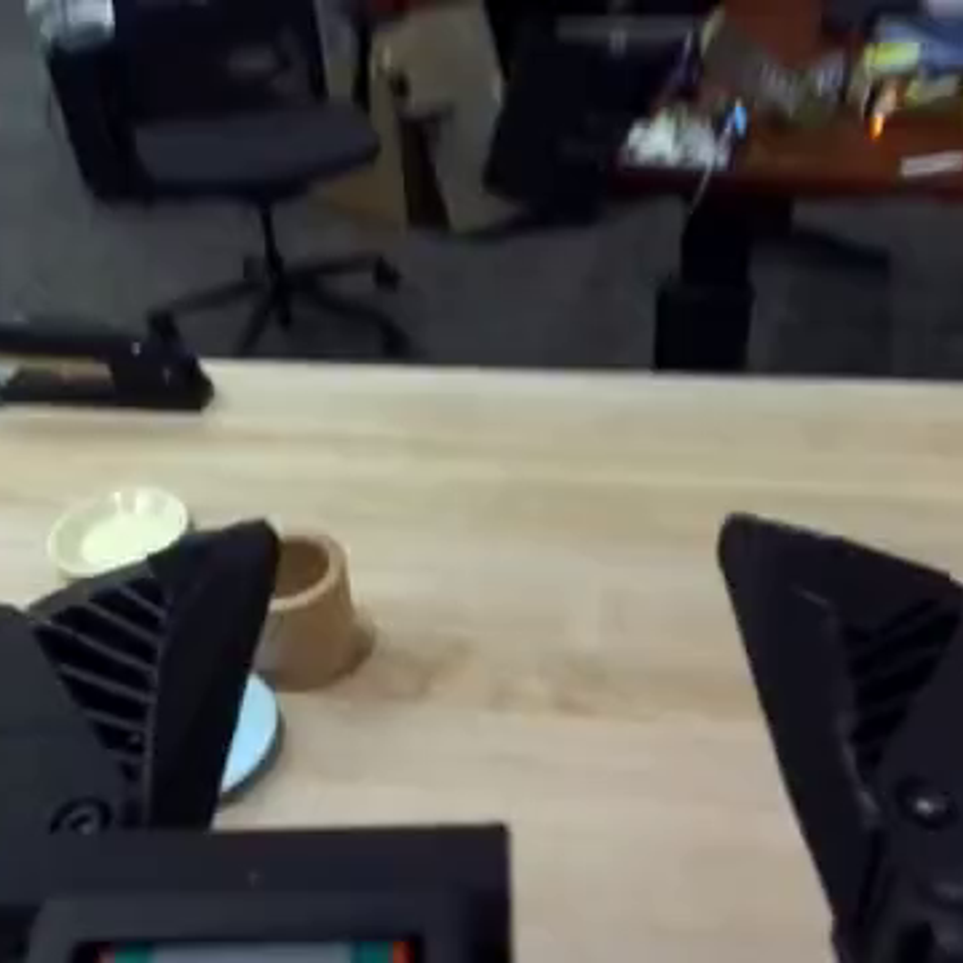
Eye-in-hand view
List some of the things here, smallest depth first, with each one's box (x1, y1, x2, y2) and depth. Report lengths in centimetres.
light blue plate: [219, 674, 281, 800]; 45.9 cm
wooden cup: [254, 532, 372, 690]; 46.8 cm
pale yellow plate: [45, 487, 190, 578]; 59.0 cm
black office chair: [112, 0, 412, 358]; 276.4 cm

